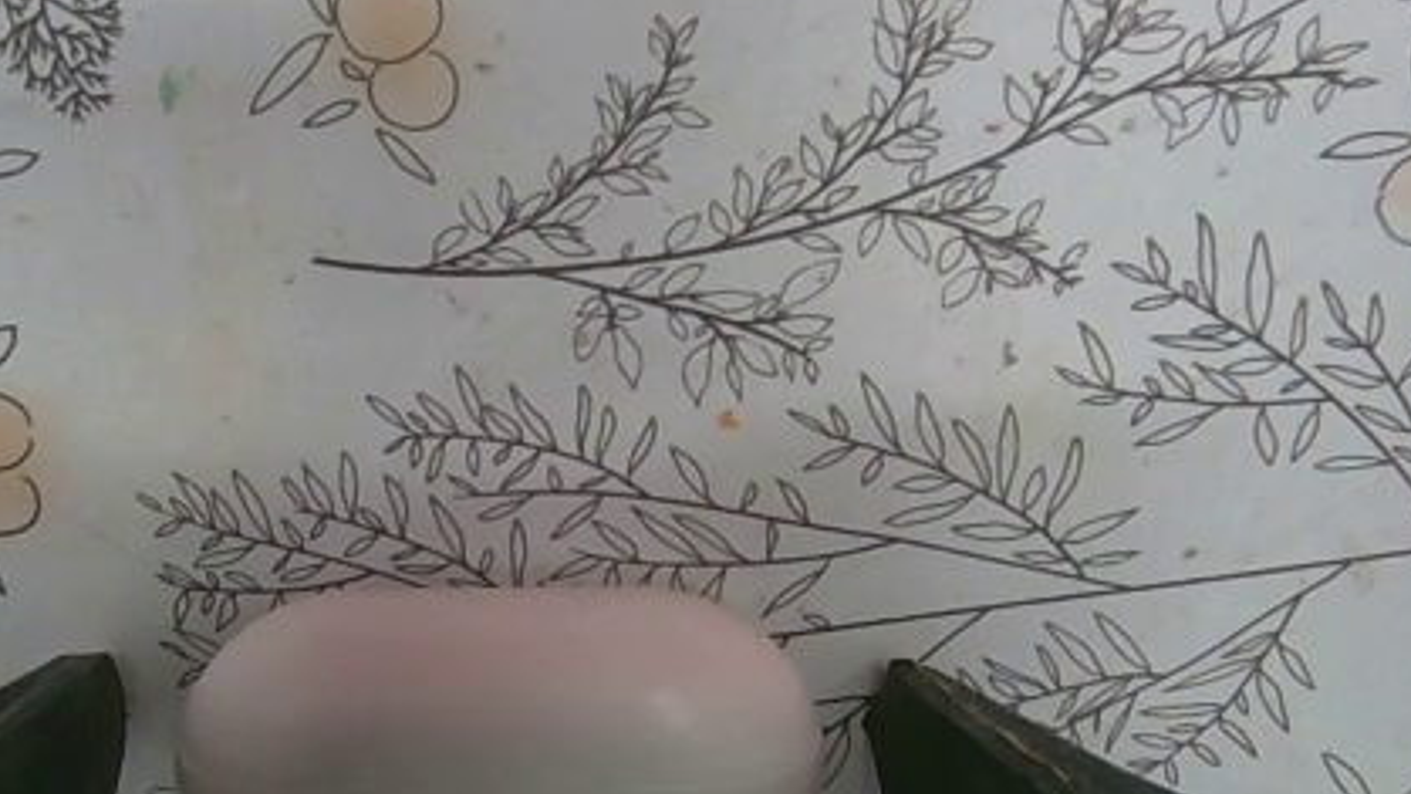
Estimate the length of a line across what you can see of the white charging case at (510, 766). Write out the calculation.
True span ≈ 6.3 cm
Edges: (180, 766), (815, 766)
Apparent span = 815 − 180 = 635 px
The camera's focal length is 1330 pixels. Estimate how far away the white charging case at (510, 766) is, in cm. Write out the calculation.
Distance = focal length × true span ÷ apparent span = 1330 × 6.3 ÷ 635 = 13.2 cm
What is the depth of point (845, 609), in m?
0.148
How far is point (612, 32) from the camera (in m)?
0.127
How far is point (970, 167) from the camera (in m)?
0.131
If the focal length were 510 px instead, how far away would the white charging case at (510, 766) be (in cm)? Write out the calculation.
Distance = focal length × true span ÷ apparent span = 510 × 6.3 ÷ 635 = 5.1 cm
